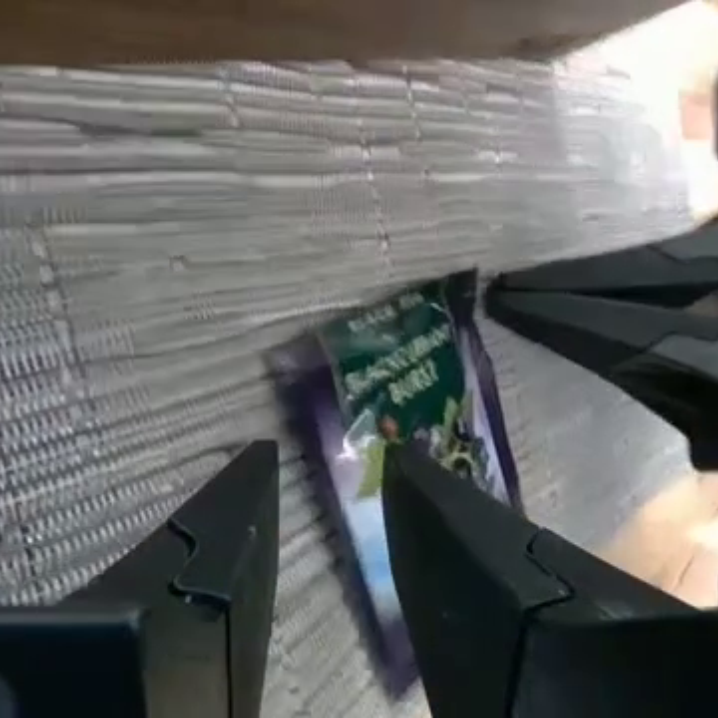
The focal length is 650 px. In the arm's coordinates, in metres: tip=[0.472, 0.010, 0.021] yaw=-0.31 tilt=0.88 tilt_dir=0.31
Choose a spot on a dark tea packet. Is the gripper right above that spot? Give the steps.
Dark tea packet: at (387, 381)
Going straight down, the gripper lands at: (320, 476)
Offset right in the picture ≈ 0.017 m
Offset up in the picture ≈ 0.018 m
Picture right, in the arm's axes = (cos(yaw), sin(yaw)) = (cos(-0.31), sin(-0.31)) = (0.952, -0.305)
Picture up, in the arm's axes = (-sin(yaw), cos(yaw)) = (0.305, 0.952)
Move = offset right * picture right + offset up * picture up = 0.017 * (0.952, -0.305) + 0.018 * (0.305, 0.952) = (0.022, 0.012) m
Target = tip + move = (0.472, 0.010) + (0.022, 0.012) = (0.494, 0.022) m
Distance to move = sqrt(0.022^2 + 0.012^2) = 0.025 m
Lined up (within 0.02 m)? 0.025 >= 0.02, so no
